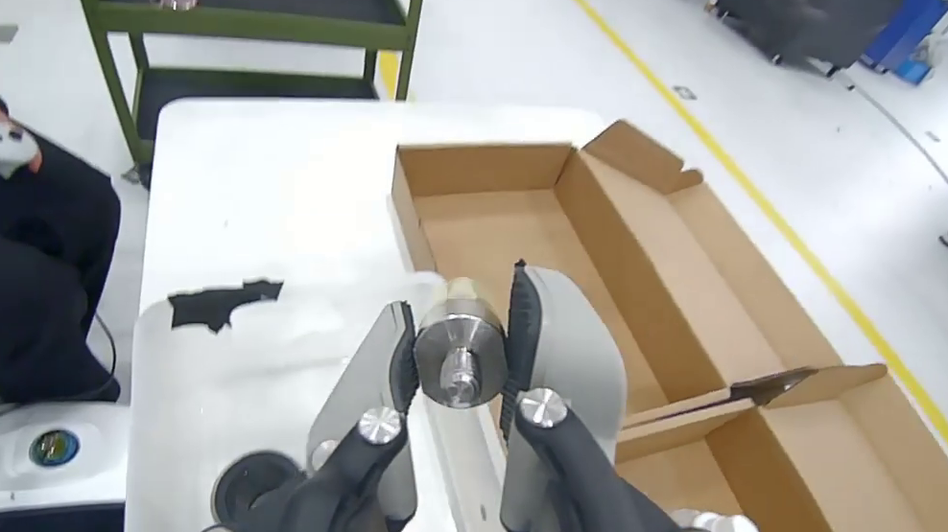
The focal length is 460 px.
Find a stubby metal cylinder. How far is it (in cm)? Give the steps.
Location: (462, 342)
Edge pixels: (415, 346), (504, 340)
Apparent size = sqrt((504 - 415)**2 + (346 - 340)**2) = 89 px
Actual size ~ 2.2 cm
Depth = focal length * actual size / apparent size = 460 * 2.2 / 89 = 11.4 cm
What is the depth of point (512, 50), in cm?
201.1
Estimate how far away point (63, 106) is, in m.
1.232
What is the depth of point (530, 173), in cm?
53.3
